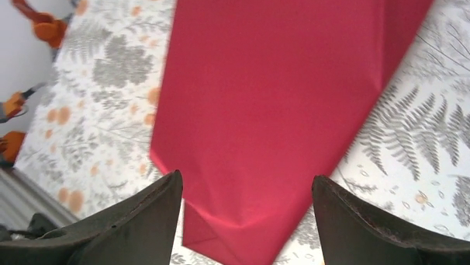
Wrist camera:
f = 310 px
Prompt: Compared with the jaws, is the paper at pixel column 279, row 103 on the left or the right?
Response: Right

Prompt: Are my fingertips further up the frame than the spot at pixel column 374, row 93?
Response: No

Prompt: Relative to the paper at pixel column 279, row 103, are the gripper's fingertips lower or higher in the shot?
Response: Lower

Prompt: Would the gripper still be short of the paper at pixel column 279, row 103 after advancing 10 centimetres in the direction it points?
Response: Yes

